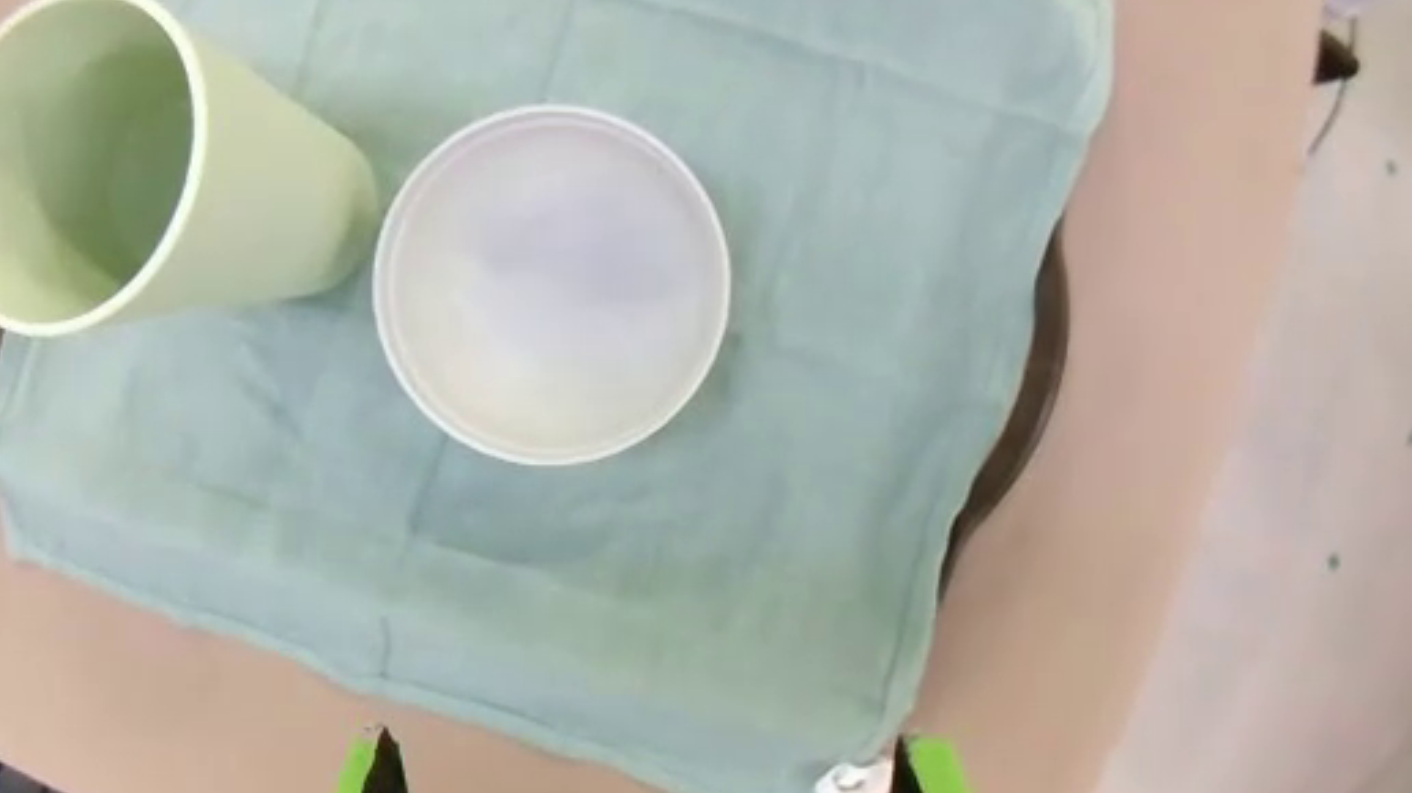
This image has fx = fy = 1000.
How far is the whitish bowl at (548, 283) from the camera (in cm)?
31.9
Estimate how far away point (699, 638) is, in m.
0.360
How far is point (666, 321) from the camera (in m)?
0.347
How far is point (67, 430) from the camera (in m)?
0.365
